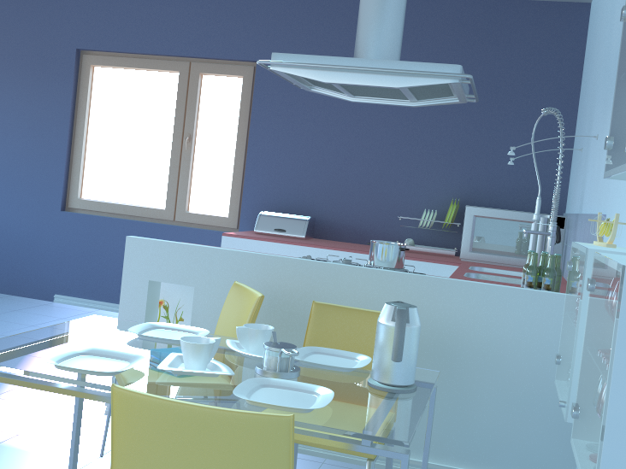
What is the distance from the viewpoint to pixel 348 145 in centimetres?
532

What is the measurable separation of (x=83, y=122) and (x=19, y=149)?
577 mm

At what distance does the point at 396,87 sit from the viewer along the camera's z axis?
3051mm

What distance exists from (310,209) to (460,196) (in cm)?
105

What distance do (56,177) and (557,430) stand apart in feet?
14.3

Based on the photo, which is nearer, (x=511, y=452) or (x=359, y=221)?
(x=511, y=452)

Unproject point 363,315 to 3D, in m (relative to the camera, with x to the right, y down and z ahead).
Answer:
(0.17, 0.28, 2.65)

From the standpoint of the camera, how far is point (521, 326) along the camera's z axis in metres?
2.93

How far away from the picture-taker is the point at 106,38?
5.77 meters

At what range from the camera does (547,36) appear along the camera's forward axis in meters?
4.97

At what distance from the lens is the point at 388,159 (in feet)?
17.2

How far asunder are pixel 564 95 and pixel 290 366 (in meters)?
3.63

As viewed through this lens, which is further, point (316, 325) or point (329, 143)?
point (329, 143)

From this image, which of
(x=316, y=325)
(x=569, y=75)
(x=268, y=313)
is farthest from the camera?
(x=569, y=75)

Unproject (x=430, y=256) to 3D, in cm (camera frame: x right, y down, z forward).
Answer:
(75, 14, 485)

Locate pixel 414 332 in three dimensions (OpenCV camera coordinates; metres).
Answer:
(0.26, 0.26, 1.98)

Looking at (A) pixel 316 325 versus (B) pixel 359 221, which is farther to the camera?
(B) pixel 359 221

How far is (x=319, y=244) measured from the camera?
4.83 meters

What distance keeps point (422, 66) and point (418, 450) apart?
1540mm

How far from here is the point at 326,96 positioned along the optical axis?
5352mm

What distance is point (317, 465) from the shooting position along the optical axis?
3049mm

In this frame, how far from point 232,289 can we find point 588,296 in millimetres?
1556

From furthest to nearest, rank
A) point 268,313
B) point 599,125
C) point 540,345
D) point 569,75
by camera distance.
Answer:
point 569,75 → point 599,125 → point 268,313 → point 540,345
